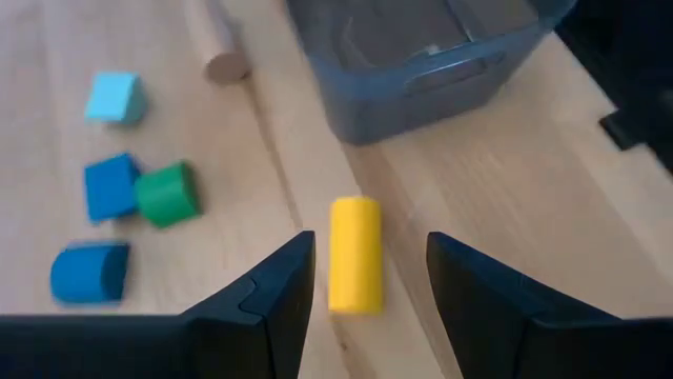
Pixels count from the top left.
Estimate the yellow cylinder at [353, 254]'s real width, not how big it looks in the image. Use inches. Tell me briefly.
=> From the image, the width of the yellow cylinder at [353, 254] is estimated at 1.2 inches.
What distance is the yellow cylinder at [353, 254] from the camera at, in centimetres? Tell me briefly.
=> The camera sees the yellow cylinder at [353, 254] at a depth of 18.2 centimetres.
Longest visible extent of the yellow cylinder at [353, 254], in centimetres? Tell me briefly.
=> A ruler laid along the yellow cylinder at [353, 254] would read about 6.3 centimetres.
